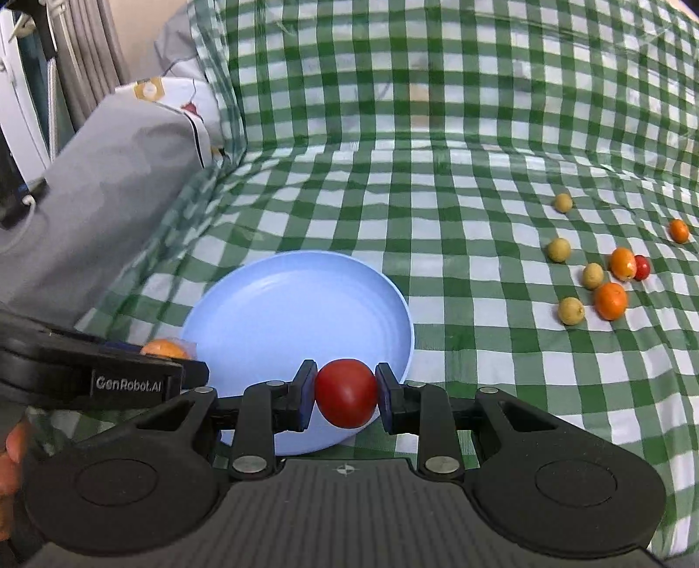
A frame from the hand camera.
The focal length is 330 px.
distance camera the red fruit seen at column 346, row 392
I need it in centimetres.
12.2 cm
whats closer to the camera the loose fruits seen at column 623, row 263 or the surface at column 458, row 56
the loose fruits seen at column 623, row 263
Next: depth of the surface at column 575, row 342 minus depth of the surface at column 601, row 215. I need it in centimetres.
-10.4 cm
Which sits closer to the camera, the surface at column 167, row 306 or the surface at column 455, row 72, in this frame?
the surface at column 167, row 306
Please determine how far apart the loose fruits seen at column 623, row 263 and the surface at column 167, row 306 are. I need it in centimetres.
50.5 cm
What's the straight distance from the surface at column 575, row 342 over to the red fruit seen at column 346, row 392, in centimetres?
23.7 cm
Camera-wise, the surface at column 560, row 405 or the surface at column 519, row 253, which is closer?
the surface at column 560, row 405
